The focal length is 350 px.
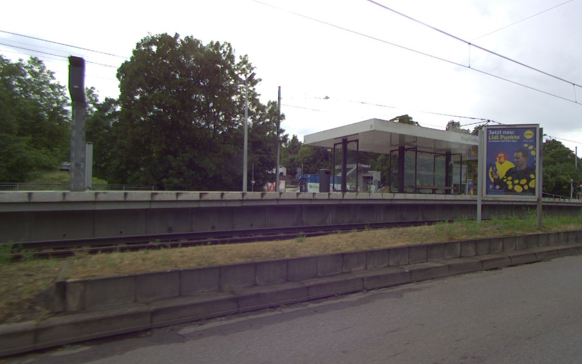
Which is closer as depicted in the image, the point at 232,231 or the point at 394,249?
the point at 394,249

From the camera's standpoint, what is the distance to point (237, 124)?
113 feet

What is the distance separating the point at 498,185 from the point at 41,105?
74.9m

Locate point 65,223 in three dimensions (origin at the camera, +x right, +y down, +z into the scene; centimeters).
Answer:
(-531, 95, 828)

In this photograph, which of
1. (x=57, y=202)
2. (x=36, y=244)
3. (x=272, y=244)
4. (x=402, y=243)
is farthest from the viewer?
(x=57, y=202)

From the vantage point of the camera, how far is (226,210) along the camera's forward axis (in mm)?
10276

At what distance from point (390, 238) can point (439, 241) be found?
0.93 m

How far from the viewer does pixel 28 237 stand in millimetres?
7929

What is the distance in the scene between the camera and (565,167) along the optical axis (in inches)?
2517

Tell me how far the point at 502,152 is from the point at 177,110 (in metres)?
28.7

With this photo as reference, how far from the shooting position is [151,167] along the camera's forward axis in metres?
30.8

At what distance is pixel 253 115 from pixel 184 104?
8.05m

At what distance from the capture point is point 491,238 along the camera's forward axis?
759cm

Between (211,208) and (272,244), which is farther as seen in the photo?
(211,208)

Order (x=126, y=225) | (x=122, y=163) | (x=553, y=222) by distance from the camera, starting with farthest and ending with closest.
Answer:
(x=122, y=163)
(x=553, y=222)
(x=126, y=225)

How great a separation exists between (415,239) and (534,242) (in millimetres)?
4043

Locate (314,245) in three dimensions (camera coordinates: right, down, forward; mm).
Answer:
(393, 1024, 5808)

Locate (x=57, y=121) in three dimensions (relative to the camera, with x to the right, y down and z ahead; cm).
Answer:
(-4237, -1059, 6411)

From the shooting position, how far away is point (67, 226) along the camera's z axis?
8304 millimetres

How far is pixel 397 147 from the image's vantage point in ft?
56.5

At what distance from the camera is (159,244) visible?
6602 millimetres

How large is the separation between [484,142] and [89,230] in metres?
10.4

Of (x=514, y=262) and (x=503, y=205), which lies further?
(x=503, y=205)
